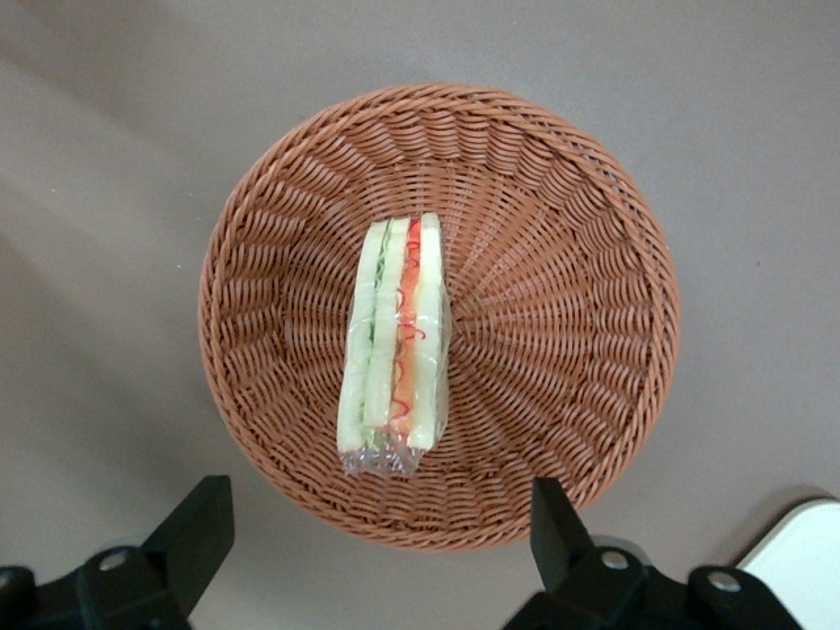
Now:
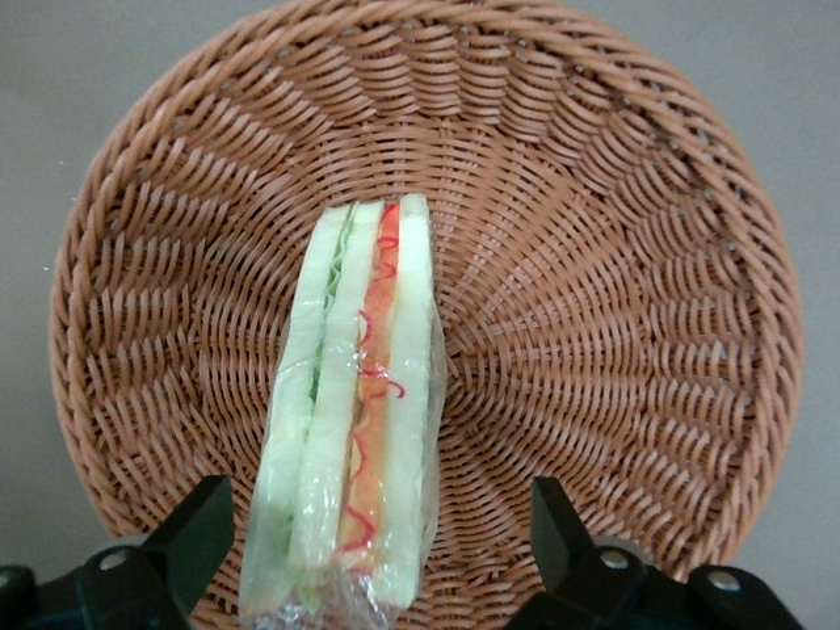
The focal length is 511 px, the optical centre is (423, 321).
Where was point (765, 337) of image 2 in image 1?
[654, 302]
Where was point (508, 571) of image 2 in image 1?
[499, 471]
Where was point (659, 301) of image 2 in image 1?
[598, 280]
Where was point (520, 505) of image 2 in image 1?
[507, 424]
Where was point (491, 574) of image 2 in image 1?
[488, 473]
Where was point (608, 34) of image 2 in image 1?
[549, 116]
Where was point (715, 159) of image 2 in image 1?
[620, 190]
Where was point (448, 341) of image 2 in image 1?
[454, 310]
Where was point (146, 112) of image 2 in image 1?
[262, 167]
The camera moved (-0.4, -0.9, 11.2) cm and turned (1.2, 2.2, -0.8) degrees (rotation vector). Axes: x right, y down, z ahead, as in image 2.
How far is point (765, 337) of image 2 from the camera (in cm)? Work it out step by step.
Match in image 1: (654, 302)
Lens distortion: small
Corrected for the turn = (654, 302) rotated by (-1.2, -2.2, 0.8) degrees = (631, 316)
Disparity in x = 631 − 765 = -134 px
Pixels from centre = 631 − 423 = 208 px
Depth = (focal length × move right − pixels from centre × move ahead) / disparity = (511 × (-0.4) − 208 × 11.2) / (-134) = (-204.4 − 2329.6) / (-134) = -2534 / (-134) = 18.9 cm
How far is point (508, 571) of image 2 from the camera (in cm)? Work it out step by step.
Match in image 1: (499, 471)
Lens distortion: small
Corrected for the turn = (499, 471) rotated by (-1.2, -2.2, 0.8) degrees = (477, 483)
Disparity in y = 483 − 571 = -88 px
Pixels from centre = 483 − 321 = 162 px
Depth = (focal length × move down − pixels from centre × move ahead) / disparity = (511 × (-0.9) − 162 × 11.2) / (-88) = (-459.9 − 1814.4) / (-88) = -2274.3 / (-88) = 25.8 cm
